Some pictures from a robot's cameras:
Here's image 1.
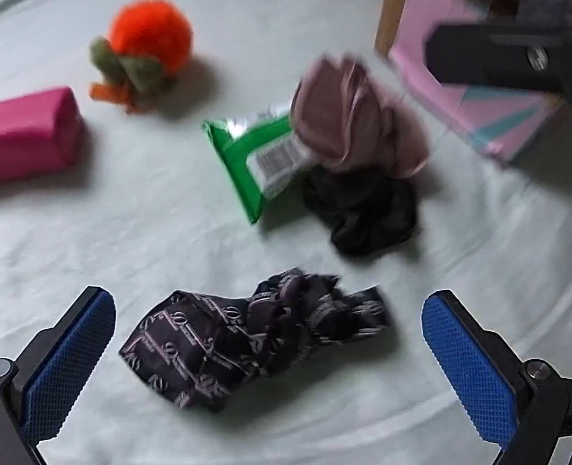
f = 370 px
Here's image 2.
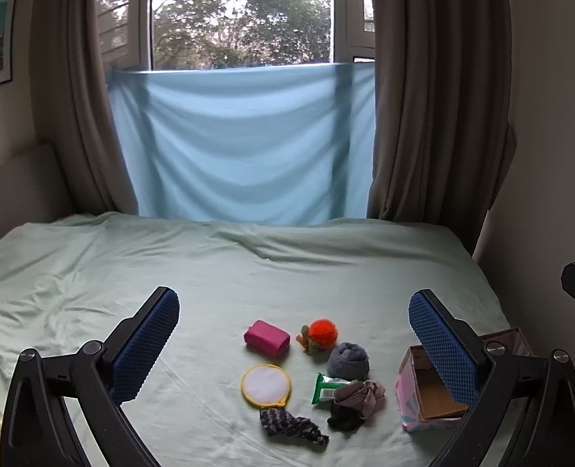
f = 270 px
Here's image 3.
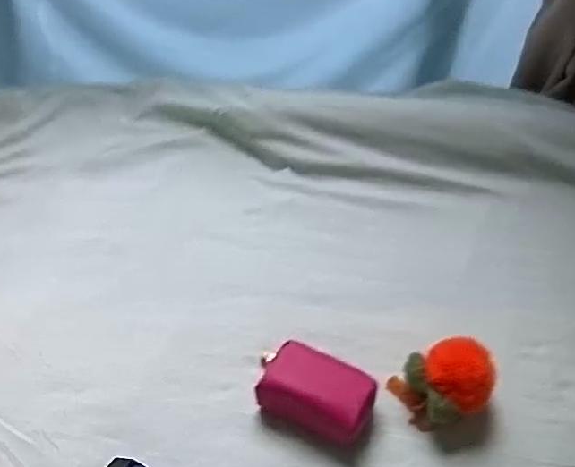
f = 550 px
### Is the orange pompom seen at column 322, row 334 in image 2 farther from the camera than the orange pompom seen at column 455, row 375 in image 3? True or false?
true

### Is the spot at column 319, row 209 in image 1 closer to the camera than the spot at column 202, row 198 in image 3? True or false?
true

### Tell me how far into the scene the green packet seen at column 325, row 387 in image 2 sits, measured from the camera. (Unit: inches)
19.2

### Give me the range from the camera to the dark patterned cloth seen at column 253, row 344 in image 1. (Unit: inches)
6.6

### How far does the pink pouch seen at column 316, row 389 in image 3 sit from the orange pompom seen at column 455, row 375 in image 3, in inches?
5.0

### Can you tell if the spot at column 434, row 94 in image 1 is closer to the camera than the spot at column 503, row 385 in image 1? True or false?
false

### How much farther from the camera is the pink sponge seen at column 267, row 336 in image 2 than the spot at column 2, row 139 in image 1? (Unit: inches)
15.9

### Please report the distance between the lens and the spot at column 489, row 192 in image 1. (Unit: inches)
10.4

